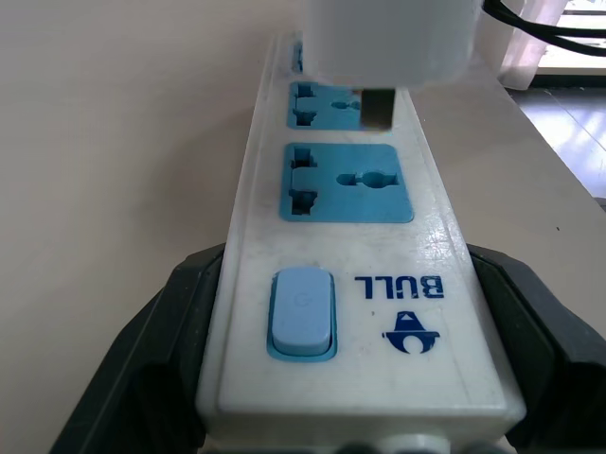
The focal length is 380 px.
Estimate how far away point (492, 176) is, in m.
0.16
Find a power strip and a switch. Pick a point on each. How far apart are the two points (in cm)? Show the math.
Power strip: at (418, 375), depth ≈ 6.4 cm
Switch: at (301, 317), depth ≈ 6.9 cm
Difference across the image ≈ 2.2 cm
Depth difference = 6.9 - 6.4 = 0.5 cm
Straight-line distance = √(difference across the image² + depth difference²) = √(2.2² + 0.5²) = 2.3 cm
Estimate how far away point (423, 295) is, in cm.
7.5
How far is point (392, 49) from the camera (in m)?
0.06
